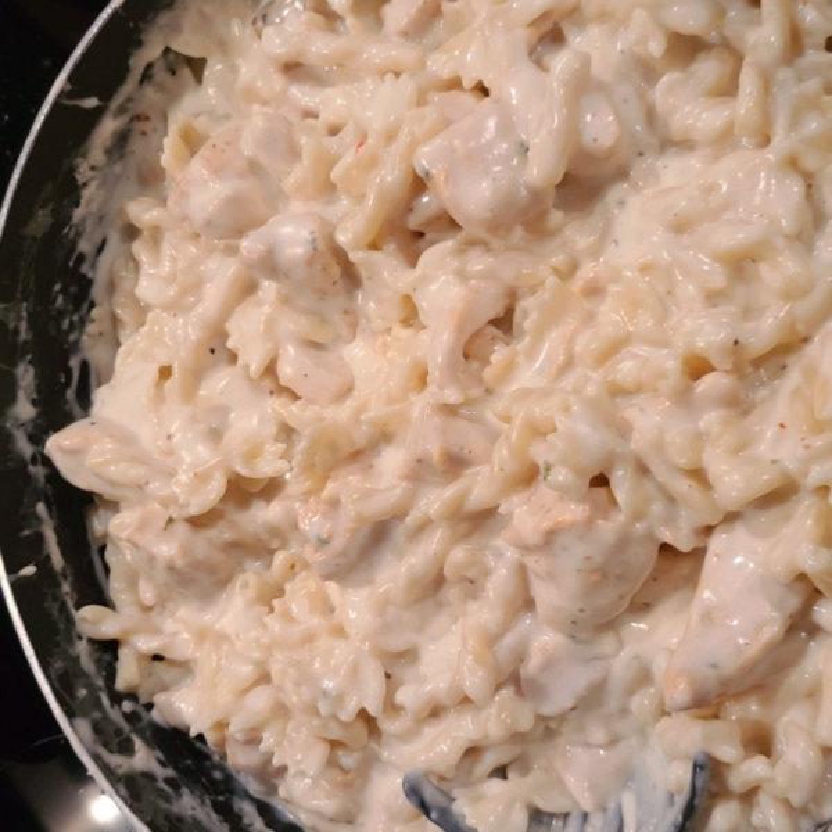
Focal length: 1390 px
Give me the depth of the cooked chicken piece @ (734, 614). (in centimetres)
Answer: 32.4 cm.
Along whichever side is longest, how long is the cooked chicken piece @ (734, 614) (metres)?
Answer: 0.052 m.
